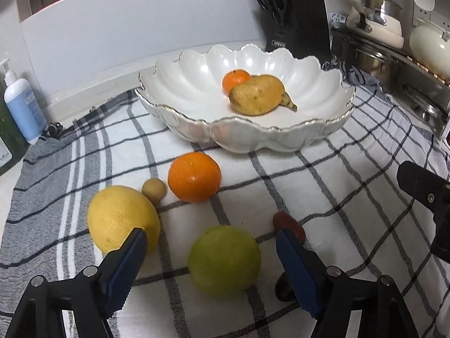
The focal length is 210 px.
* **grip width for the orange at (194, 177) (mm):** 46
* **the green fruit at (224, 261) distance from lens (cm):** 11
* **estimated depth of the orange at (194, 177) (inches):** 6
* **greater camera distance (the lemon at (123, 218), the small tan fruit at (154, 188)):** small tan fruit
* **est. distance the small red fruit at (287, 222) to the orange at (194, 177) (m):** 0.08
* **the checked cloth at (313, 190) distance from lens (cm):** 18
